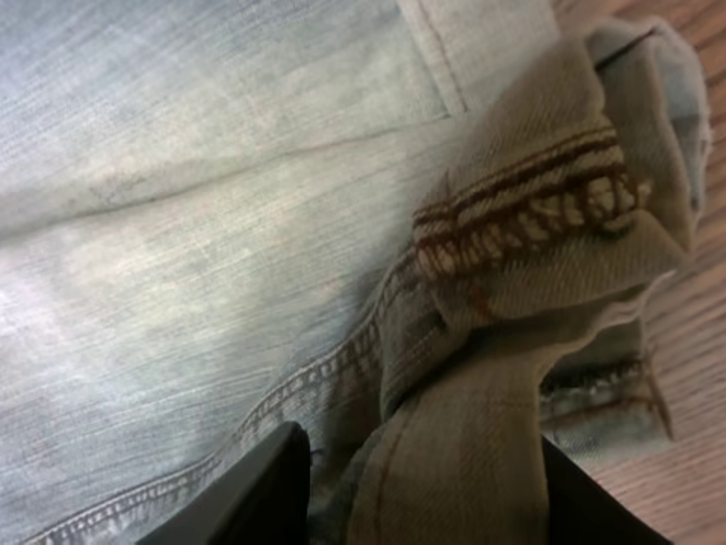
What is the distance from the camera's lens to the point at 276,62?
147 millimetres

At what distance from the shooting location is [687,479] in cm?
15.7

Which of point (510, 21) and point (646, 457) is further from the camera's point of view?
point (646, 457)

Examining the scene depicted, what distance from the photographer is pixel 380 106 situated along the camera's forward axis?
0.143m

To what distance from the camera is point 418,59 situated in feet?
0.443

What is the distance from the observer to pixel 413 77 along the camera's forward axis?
13.7 cm

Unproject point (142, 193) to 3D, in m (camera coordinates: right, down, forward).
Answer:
(-0.076, -0.028, 0.176)

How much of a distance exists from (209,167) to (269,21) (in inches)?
1.96

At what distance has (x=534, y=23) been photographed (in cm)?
12.4

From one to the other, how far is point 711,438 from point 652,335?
4.3cm

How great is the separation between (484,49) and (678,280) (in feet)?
0.284

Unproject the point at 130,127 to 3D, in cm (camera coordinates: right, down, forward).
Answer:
(-7.6, -4.8, 16.8)

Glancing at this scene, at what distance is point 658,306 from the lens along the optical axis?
0.459 ft

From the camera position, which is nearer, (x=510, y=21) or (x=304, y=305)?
(x=510, y=21)

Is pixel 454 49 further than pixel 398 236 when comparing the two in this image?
No

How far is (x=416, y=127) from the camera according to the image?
0.465 ft

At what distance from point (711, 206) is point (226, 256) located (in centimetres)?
15.1
